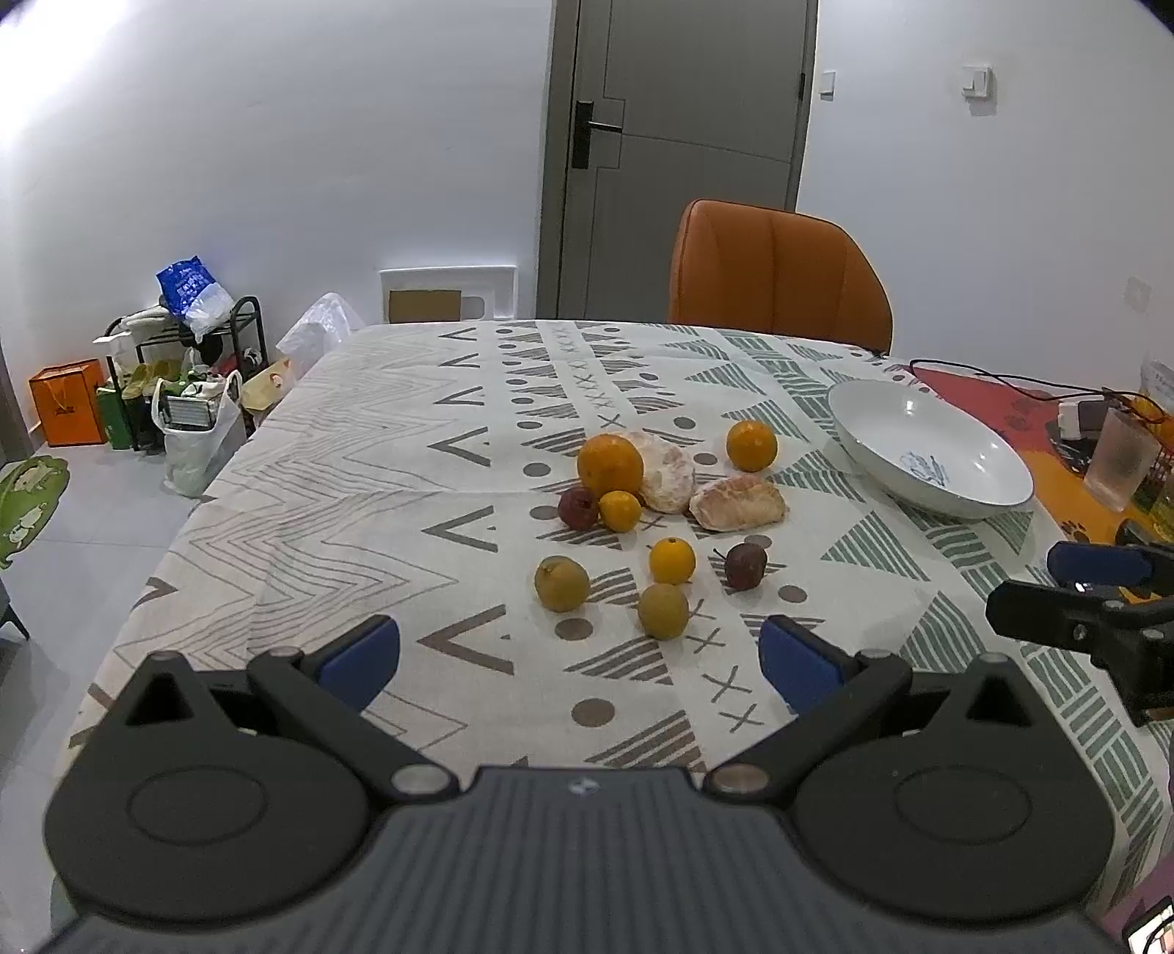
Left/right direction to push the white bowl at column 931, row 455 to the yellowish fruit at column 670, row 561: left.
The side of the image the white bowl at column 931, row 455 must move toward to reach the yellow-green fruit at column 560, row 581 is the left.
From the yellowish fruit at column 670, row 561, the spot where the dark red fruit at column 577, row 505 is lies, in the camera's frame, 5.0 cm left, 2.9 cm up and 3.2 cm forward.
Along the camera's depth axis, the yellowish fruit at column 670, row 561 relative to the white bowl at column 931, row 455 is closer.
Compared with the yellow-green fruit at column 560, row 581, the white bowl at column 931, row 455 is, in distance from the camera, farther.
